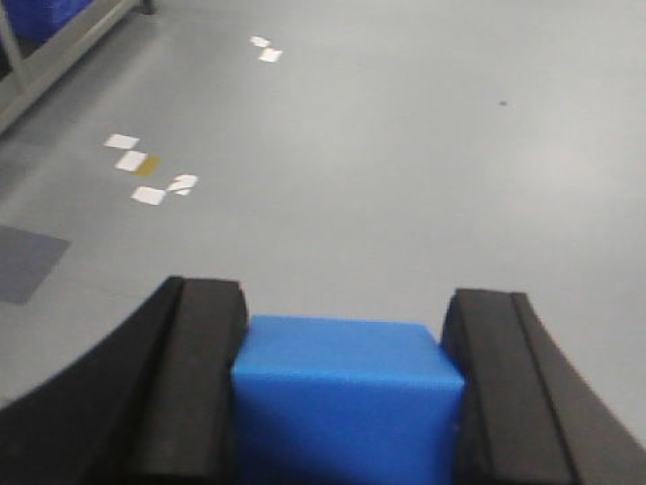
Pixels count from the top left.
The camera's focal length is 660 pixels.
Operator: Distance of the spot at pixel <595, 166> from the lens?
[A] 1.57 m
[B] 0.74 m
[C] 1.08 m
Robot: A
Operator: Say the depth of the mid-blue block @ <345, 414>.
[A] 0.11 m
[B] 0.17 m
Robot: A
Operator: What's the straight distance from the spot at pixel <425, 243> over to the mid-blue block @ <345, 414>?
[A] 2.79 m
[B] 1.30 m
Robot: B
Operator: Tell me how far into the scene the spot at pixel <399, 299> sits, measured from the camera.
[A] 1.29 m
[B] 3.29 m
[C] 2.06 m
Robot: A
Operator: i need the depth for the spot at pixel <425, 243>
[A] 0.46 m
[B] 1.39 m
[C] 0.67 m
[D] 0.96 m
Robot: B
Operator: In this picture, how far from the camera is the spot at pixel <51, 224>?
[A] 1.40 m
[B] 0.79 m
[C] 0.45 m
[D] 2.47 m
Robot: A
